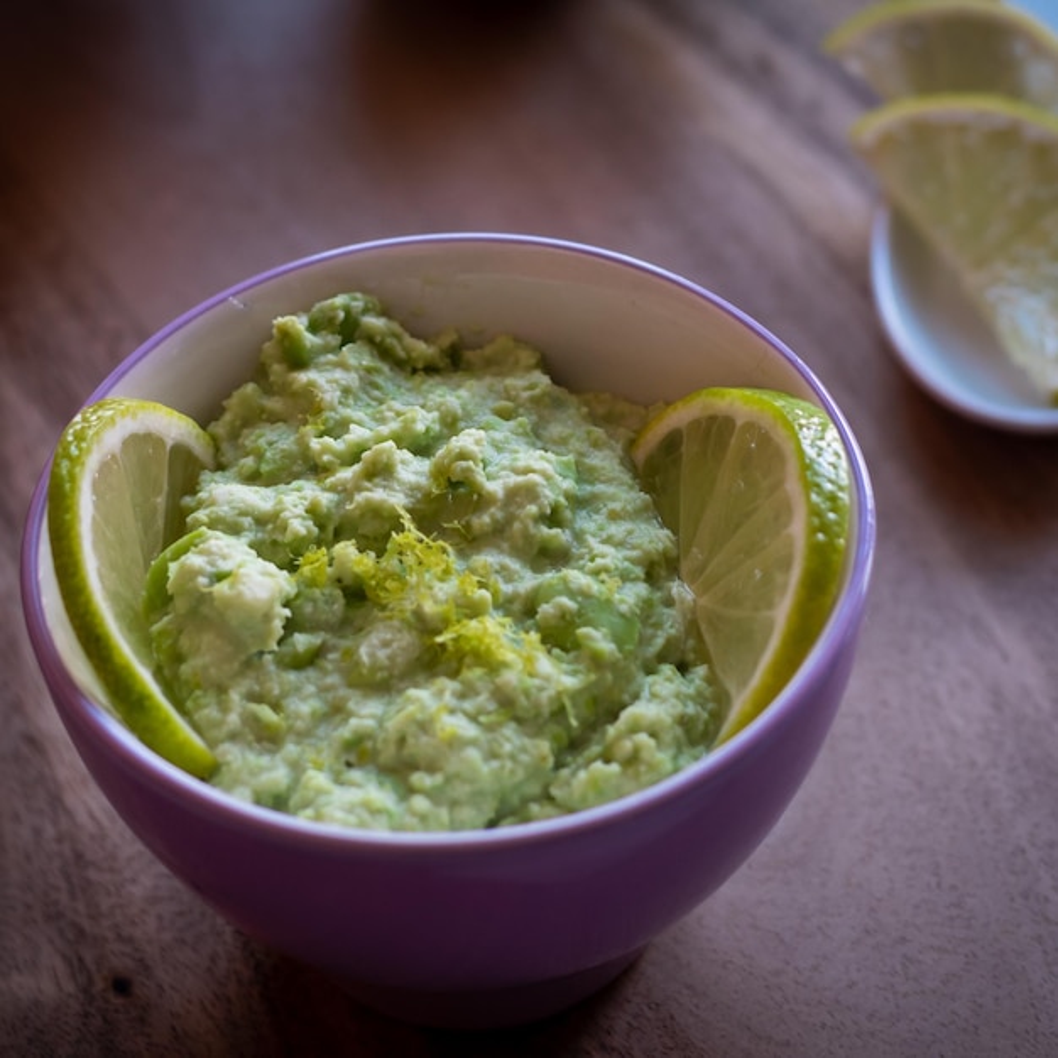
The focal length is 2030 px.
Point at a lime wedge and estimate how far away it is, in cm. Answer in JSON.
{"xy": [119, 551], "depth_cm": 31.2}
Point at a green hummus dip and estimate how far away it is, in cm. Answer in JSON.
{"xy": [426, 588], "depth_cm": 30.4}
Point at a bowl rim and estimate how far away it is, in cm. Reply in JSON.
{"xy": [506, 834], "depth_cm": 27.0}
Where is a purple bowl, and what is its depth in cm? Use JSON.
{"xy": [509, 878], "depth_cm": 27.4}
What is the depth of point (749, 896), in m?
0.347
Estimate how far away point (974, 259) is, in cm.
45.8
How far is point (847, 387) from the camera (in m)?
0.438
